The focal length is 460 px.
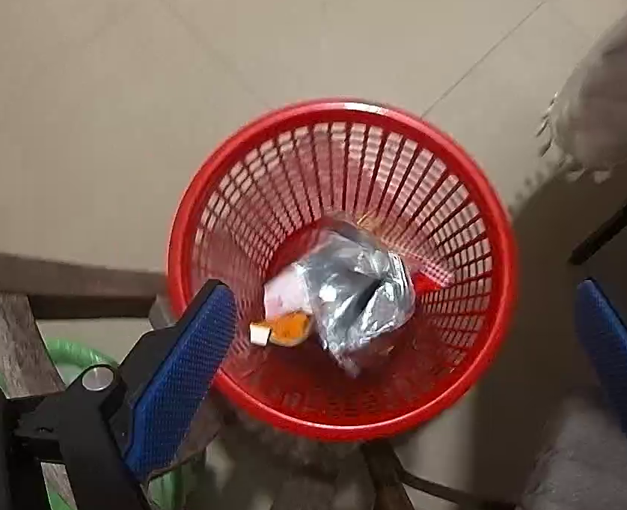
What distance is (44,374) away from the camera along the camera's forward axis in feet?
0.664

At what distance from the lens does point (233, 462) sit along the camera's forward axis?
0.661 meters

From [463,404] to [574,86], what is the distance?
1.635ft

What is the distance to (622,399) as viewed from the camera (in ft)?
0.242

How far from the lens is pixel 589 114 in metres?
0.345

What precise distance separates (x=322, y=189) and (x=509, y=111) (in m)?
0.538

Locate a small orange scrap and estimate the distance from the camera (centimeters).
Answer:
[286,326], 34.9 centimeters

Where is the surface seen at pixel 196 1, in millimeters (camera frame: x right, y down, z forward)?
(-257, -487, 806)

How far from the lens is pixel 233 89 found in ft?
2.507

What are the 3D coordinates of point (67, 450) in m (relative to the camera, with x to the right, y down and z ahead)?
(-0.042, 0.034, 0.064)

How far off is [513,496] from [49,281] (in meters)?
0.711

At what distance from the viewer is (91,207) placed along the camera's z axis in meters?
0.732

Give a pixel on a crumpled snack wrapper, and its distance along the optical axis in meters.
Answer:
[349, 286], 0.364 meters

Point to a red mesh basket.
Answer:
(224, 195)

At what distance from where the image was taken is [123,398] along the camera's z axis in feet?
0.257

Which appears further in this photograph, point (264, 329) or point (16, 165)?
point (16, 165)

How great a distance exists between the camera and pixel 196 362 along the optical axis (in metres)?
0.097

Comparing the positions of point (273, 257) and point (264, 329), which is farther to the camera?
point (273, 257)

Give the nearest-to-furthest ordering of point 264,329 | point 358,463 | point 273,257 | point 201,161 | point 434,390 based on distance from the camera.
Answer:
point 434,390
point 264,329
point 273,257
point 358,463
point 201,161

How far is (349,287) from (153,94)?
1.959 ft
